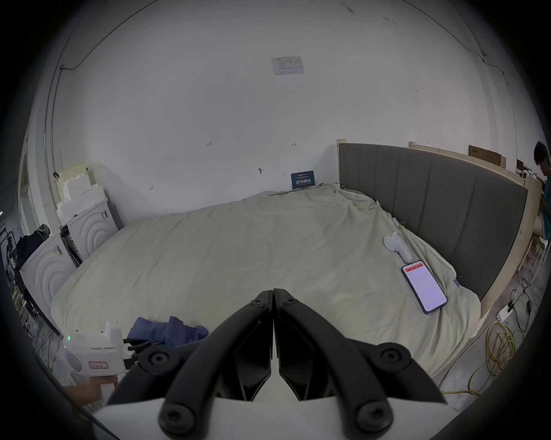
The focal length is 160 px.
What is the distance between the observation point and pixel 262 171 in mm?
1188

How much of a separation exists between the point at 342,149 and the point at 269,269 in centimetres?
93.6

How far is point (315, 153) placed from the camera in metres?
1.145

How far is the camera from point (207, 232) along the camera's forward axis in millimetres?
773

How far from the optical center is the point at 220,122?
100.6cm

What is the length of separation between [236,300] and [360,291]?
1.058ft

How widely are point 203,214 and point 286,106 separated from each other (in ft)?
3.147

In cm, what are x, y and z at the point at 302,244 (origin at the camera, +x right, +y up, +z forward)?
(9.3, -8.3, 56.1)

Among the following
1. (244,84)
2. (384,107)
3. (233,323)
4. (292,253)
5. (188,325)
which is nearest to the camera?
(233,323)

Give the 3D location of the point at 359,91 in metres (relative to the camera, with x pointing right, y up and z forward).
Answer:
(0.665, 1.027, 0.919)

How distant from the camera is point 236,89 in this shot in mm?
904

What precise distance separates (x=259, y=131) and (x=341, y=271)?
1053 millimetres

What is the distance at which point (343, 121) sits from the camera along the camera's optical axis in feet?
3.405

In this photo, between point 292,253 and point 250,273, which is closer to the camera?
point 250,273

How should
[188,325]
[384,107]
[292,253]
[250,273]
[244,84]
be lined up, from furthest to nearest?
[384,107] → [244,84] → [292,253] → [250,273] → [188,325]

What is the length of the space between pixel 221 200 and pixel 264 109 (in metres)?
0.772

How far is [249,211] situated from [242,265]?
447 millimetres

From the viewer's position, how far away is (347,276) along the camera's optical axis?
40.2 cm

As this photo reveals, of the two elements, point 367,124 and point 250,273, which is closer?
point 250,273

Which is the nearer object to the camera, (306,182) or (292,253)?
(292,253)

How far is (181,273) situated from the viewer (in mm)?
510

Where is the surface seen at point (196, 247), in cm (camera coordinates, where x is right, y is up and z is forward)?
(-34.3, -11.9, 64.7)

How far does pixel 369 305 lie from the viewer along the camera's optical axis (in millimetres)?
312
